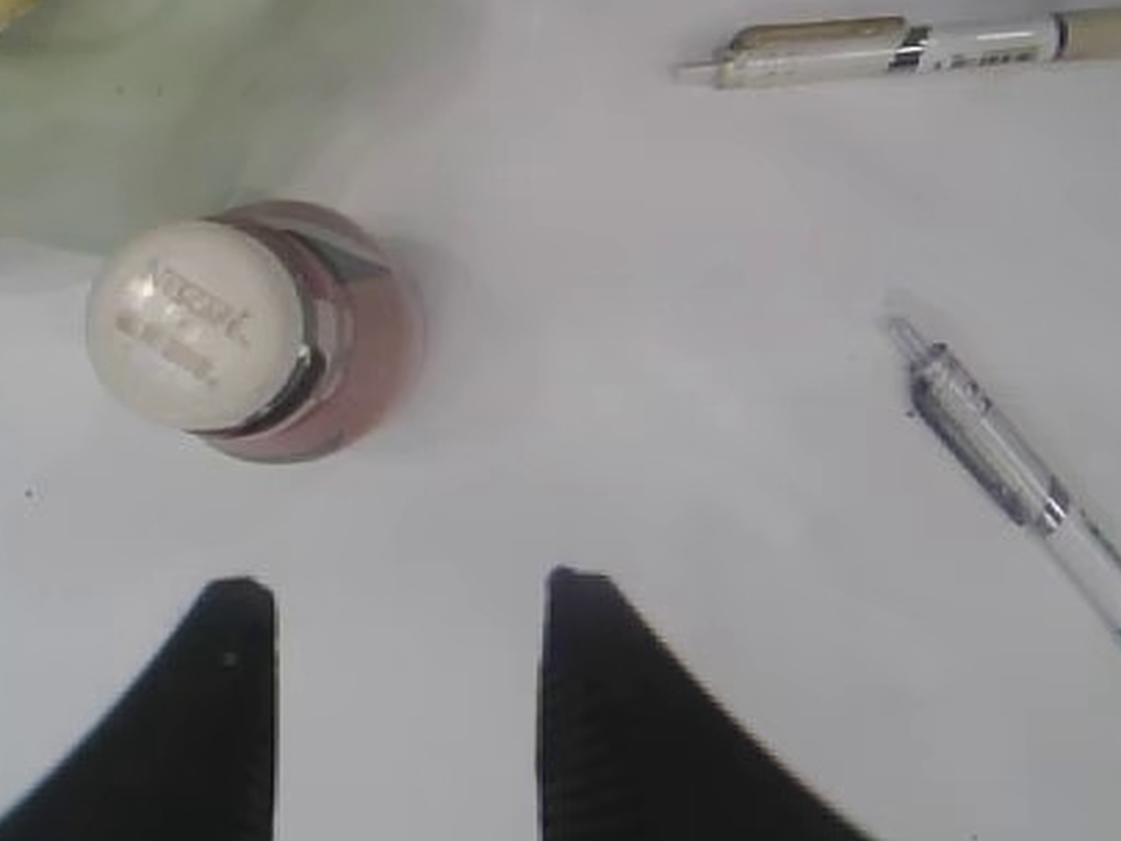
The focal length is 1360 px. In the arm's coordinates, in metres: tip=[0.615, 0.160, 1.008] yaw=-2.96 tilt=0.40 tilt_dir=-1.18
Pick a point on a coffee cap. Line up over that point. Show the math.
Coffee cap: at (203, 333)
Where the gripper would land: (471, 462)
Gap right in the image: about -0.036 m
Gap up in the image: about 0.032 m
Image right, in the arm's axes = (cos(yaw), sin(yaw)) = (cos(-2.96), sin(-2.96)) = (-0.984, -0.181)
Image up, in the arm's axes = (-sin(yaw), cos(yaw)) = (0.181, -0.984)
Move = gap right * image right + gap up * image up = -0.036 * (-0.984, -0.181) + 0.032 * (0.181, -0.984) = (0.041, -0.025) m
Target = tip + move = (0.615, 0.160) + (0.041, -0.025) = (0.656, 0.135) m
Distance to move = sqrt(0.041^2 + (-0.025)^2) = 0.048 m
Lined up before moving (within 0.02 m)? 0.048 >= 0.02, so no
